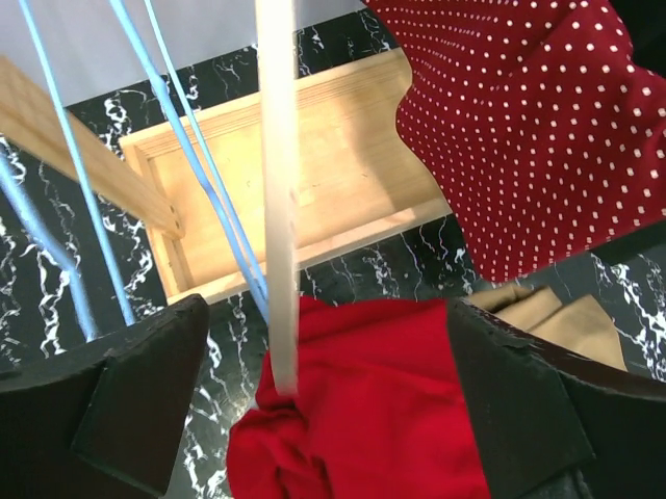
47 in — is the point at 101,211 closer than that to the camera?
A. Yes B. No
A
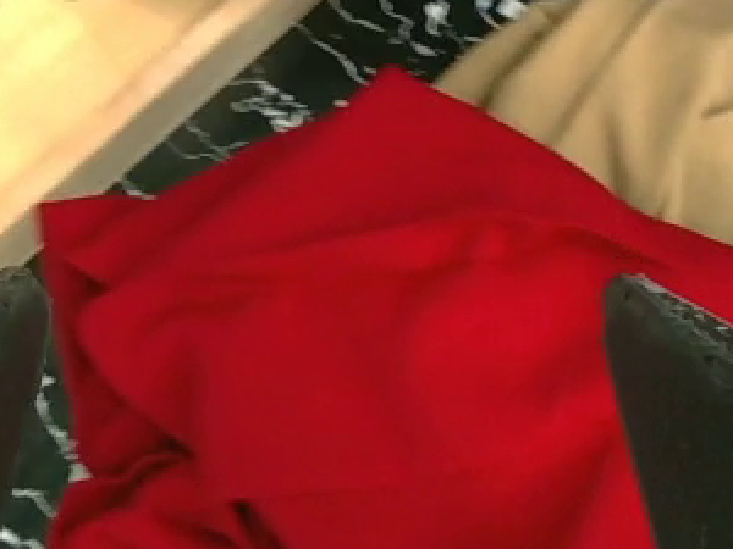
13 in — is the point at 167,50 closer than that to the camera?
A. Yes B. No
B
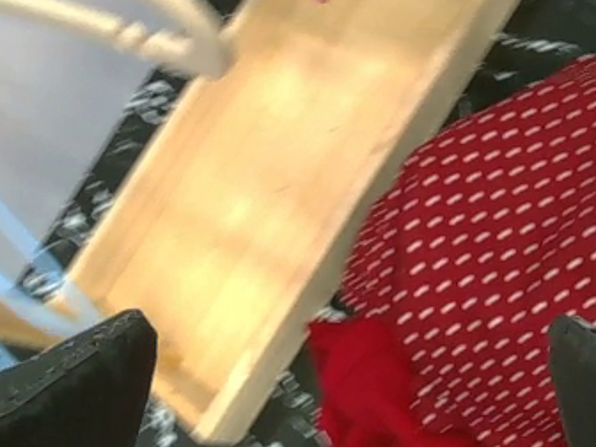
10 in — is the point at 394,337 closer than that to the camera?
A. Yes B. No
B
